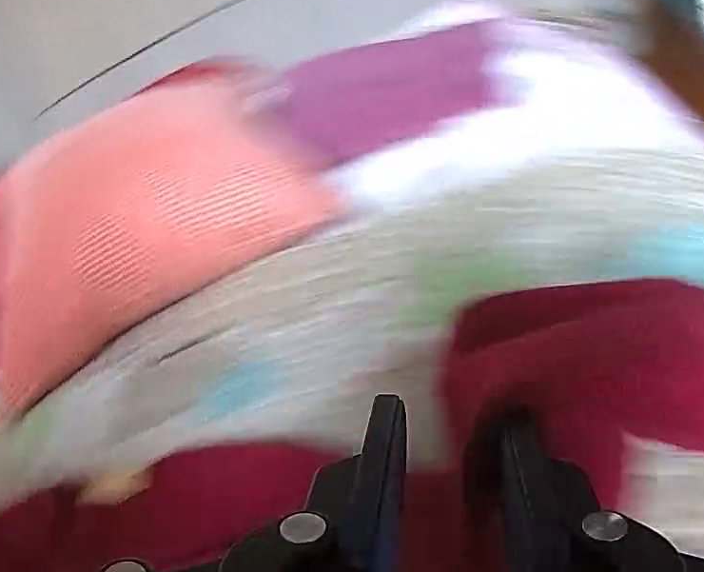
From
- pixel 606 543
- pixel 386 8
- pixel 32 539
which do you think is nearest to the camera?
pixel 606 543

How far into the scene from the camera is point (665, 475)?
0.181m

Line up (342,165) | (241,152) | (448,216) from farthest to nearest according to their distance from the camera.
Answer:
(342,165) → (241,152) → (448,216)

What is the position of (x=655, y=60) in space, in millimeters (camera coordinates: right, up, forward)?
(1130, 860, 1897)

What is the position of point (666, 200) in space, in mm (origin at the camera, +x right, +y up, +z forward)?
(204, 55, 341)

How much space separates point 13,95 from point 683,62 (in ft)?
8.354

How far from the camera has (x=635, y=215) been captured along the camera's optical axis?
0.342 m

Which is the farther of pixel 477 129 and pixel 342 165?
pixel 342 165

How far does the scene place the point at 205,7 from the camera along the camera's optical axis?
176.5 cm

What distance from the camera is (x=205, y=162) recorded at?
503 millimetres

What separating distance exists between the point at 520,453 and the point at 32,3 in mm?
2345

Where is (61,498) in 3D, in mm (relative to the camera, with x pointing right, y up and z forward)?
(-211, -150, 363)

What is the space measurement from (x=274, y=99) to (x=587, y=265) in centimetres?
60.5

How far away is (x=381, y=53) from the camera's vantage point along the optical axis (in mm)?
797

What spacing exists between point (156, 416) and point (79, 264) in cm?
17.2

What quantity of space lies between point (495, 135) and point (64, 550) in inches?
19.36

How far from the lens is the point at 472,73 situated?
0.629 meters

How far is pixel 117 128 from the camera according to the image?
1.823 feet

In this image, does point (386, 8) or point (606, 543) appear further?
point (386, 8)

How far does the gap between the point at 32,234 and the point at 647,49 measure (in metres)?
2.282

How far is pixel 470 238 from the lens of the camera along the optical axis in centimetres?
40.2

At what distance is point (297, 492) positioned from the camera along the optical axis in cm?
28.3

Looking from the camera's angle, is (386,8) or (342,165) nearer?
(342,165)
